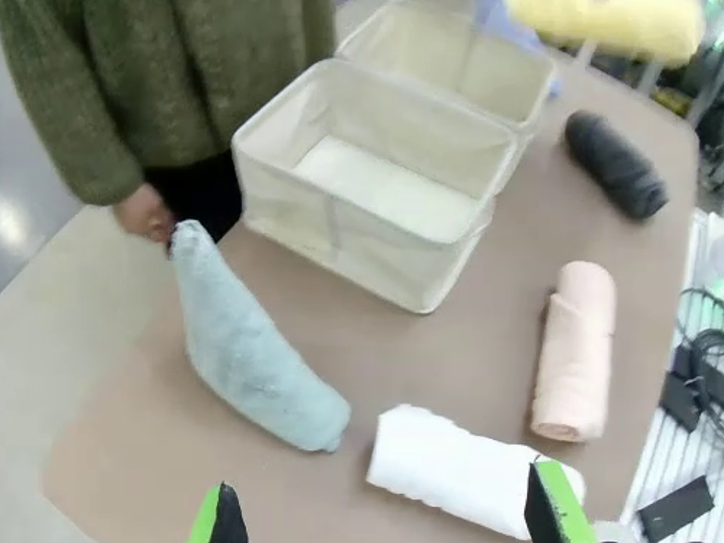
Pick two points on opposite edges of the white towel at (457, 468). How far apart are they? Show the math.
Real span ≈ 7.6 cm
Endpoints: (443, 509), (469, 434)
Apparent span = sqrt((469 - 443)^2 + (509 - 434)^2) = 79 px
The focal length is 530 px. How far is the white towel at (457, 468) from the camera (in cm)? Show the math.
Depth = focal length * real span / apparent span = 530 * 7.6 / 79 = 51.0 cm
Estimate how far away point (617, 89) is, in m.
0.893
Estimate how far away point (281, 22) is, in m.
0.594
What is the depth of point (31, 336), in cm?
154.6
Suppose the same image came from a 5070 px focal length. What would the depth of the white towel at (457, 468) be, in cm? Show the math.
Depth = focal length * real span / apparent span = 5070 * 7.6 / 79 = 487.7 cm
